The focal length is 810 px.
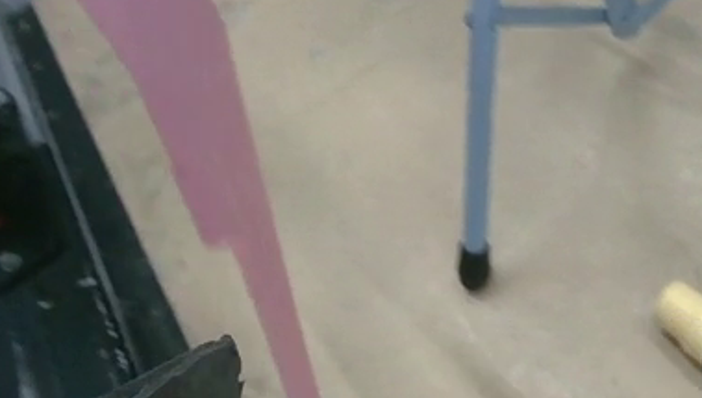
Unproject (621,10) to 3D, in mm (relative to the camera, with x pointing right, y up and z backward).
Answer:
(161, 112, -456)

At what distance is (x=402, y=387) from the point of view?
44.6 cm

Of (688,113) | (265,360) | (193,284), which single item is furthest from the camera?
(193,284)

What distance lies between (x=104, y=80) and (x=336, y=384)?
0.382 m

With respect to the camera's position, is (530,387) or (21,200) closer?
(530,387)

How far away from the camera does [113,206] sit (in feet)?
2.057

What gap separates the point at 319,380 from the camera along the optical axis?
472mm

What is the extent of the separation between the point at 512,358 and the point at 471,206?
0.277 ft

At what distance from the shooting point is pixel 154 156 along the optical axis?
64.0cm

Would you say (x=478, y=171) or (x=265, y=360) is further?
(x=265, y=360)

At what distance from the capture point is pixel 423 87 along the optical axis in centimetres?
56.1

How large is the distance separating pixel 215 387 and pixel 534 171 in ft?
1.230

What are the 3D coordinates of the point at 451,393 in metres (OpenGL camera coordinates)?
(0.054, -0.104, -0.432)

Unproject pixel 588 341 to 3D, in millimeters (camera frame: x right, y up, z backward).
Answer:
(125, -75, -413)

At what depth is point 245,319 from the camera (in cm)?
51.9

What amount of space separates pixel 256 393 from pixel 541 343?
0.170 m

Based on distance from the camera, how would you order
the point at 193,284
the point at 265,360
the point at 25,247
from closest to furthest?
the point at 265,360
the point at 193,284
the point at 25,247

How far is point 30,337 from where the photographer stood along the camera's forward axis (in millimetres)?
578

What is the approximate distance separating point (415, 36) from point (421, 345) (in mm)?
245

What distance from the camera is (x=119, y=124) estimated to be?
0.679m

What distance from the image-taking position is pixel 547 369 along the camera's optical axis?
0.415 m

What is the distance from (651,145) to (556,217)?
0.236ft
